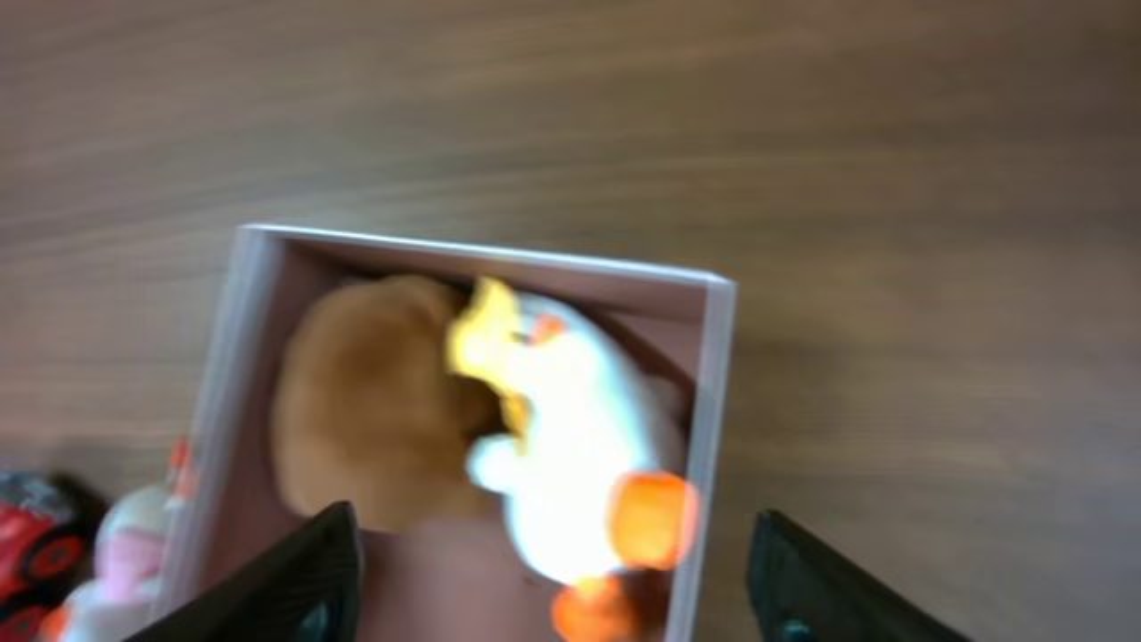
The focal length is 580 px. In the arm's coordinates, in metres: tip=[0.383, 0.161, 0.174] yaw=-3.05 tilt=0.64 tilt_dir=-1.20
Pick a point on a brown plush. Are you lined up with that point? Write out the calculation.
Brown plush: at (382, 419)
Spot straight below the gripper: (628, 479)
Offset right in the picture ≈ -0.099 m
Offset up in the picture ≈ 0.019 m
Picture right, in the arm's axes = (cos(yaw), sin(yaw)) = (cos(-3.05), sin(-3.05)) = (-0.996, -0.091)
Picture up, in the arm's axes = (-sin(yaw), cos(yaw)) = (0.091, -0.996)
Move = offset right * picture right + offset up * picture up = -0.099 * (-0.996, -0.091) + 0.019 * (0.091, -0.996) = (0.100, -0.010) m
Goal = tip + move = (0.383, 0.161) + (0.100, -0.010) = (0.483, 0.151) m
Length of the move = sqrt(0.100^2 + (-0.010)^2) = 0.100 m
Lined up (within 0.02 m)? 0.100 >= 0.02, so no
